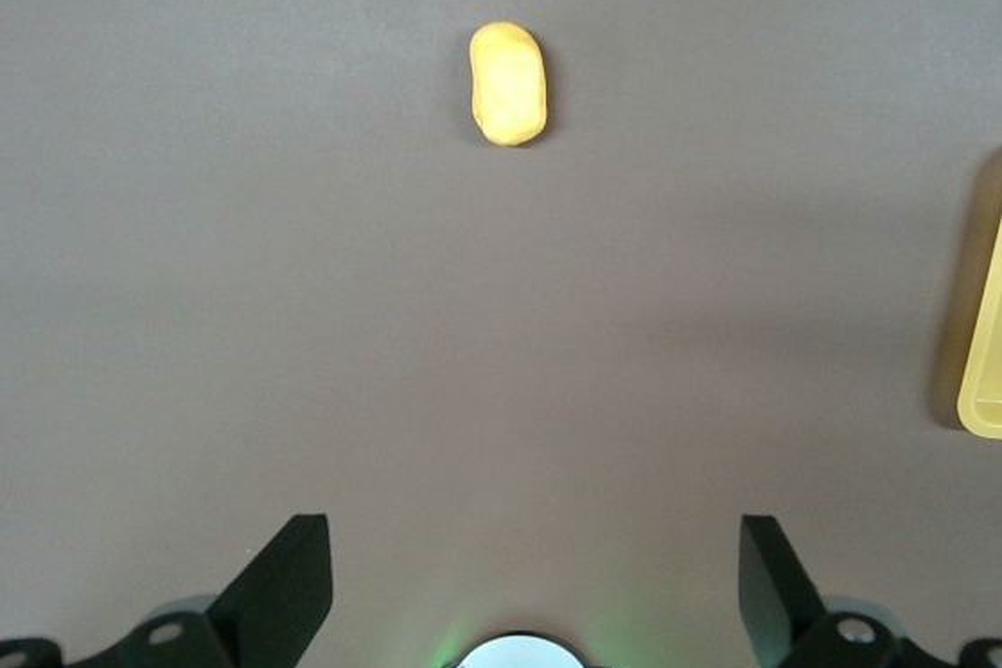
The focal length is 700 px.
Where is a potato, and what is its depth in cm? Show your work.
Position in the image: (507, 83)
Opposite edges: (507, 21), (511, 145)
Size in pixels = √((511 - 507)² + (145 - 21)²) = 124 px
Real size ≈ 9.2 cm
Depth = focal length × real size / size in pixels = 700 × 9.2 / 124 = 51.9 cm
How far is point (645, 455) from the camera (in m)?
0.651
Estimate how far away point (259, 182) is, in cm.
59.5
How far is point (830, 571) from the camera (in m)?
0.675
